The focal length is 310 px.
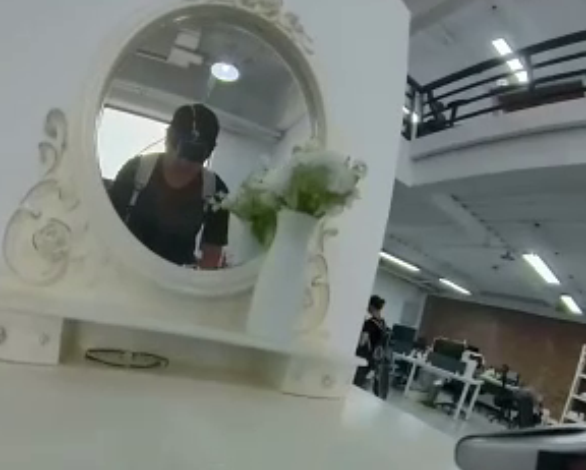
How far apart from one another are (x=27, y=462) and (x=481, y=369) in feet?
21.445

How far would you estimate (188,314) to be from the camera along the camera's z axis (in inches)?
20.70

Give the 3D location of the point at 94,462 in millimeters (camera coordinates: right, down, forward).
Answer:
(-154, 174, 162)

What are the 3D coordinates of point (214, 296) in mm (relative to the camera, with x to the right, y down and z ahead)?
(-146, 111, 558)

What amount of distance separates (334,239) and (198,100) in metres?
0.408

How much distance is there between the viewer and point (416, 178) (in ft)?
10.367

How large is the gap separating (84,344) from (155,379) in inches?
5.22

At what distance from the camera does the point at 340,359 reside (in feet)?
1.785

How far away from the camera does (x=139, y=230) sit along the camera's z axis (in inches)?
20.13

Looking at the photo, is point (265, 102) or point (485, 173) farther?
point (485, 173)

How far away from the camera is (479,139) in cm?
256.5

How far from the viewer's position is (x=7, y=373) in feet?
0.809

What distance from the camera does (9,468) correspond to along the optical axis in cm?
11.3

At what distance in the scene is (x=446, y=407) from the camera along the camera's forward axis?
4.854 meters

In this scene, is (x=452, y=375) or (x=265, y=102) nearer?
(x=265, y=102)

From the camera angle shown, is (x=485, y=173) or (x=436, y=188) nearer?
(x=485, y=173)

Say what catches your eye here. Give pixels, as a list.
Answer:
- oval mirror (206,147)

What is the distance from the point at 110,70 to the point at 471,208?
4.047 meters
